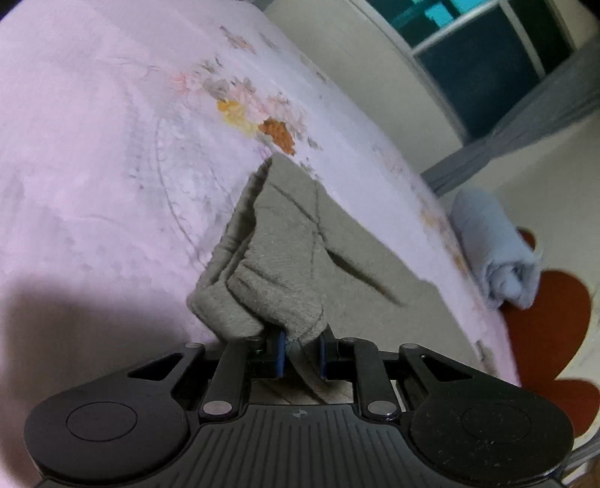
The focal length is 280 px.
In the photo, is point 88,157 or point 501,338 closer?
point 88,157

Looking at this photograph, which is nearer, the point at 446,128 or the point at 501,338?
the point at 501,338

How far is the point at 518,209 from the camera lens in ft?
5.157

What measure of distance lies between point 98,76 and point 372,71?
1.711m

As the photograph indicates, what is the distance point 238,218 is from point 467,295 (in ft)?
2.714

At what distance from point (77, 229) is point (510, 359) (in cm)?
160.3

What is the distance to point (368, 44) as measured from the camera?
1.266m

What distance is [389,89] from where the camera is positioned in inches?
57.26

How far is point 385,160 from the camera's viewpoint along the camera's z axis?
0.755 m

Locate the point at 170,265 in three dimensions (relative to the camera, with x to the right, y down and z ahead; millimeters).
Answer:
(-67, 2, 132)

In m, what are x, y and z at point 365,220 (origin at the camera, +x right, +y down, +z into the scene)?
(0.092, -0.059, 0.389)

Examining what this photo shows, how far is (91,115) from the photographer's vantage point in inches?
4.88

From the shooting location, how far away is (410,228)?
1.836 ft

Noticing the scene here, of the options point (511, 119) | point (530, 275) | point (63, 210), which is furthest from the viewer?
point (511, 119)

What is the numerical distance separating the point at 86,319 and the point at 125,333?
19 mm

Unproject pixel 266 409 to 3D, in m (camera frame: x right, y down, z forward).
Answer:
(-0.009, 0.037, 0.062)

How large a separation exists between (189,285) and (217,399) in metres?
0.082

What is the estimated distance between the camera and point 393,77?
1397 mm

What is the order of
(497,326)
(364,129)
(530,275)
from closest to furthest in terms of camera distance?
(364,129)
(530,275)
(497,326)

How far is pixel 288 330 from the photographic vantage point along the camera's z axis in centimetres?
13.1

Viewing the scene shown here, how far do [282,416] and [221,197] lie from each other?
0.520ft

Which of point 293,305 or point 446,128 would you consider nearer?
point 293,305

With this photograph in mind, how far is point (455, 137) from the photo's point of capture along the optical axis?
1.623 m
